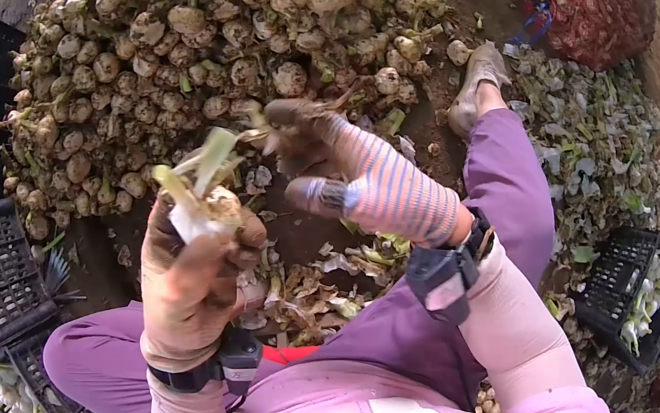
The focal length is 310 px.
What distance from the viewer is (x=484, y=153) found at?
39.2cm

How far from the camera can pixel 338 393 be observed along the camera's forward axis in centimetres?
26.3

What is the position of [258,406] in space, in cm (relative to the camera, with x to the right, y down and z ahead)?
(-7.6, 21.5, 27.1)

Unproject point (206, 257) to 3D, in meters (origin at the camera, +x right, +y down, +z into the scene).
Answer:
(-0.067, 0.028, 0.156)

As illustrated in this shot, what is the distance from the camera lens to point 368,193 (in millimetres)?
201

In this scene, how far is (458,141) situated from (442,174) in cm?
8.2

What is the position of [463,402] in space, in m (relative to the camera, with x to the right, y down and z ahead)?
(0.162, 0.232, 0.284)

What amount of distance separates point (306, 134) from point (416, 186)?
0.090 m

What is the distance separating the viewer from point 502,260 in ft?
0.720

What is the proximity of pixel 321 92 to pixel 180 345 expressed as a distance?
47.0 cm

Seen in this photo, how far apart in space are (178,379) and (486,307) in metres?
0.259

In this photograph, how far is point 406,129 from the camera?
589mm

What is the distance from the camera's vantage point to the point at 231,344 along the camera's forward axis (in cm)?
21.8

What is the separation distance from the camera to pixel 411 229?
0.688 ft

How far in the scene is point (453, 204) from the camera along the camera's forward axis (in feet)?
0.695

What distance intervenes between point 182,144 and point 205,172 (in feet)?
1.493

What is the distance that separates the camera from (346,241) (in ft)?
1.921

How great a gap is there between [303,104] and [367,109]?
0.360 metres
